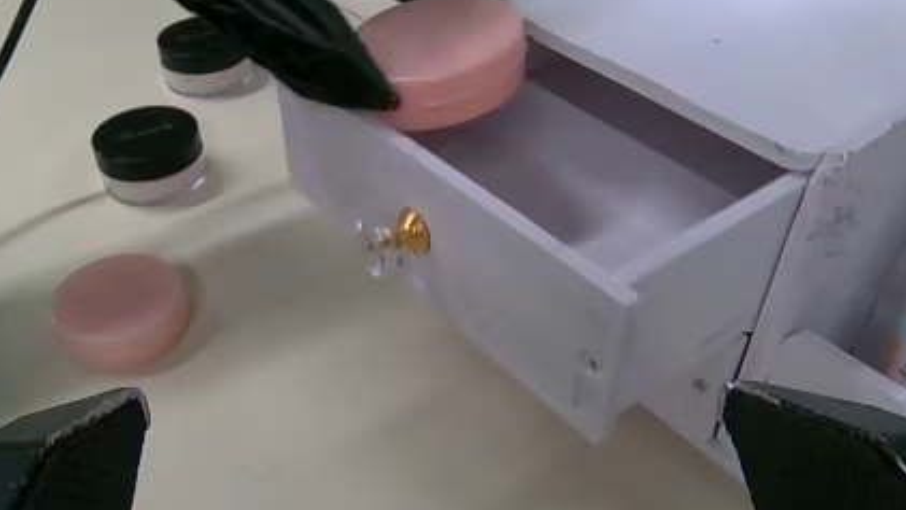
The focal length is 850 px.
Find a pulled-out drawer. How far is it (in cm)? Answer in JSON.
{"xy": [536, 270], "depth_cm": 20.2}
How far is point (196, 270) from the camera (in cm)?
38.5
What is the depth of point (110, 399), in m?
0.094
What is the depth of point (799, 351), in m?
0.243
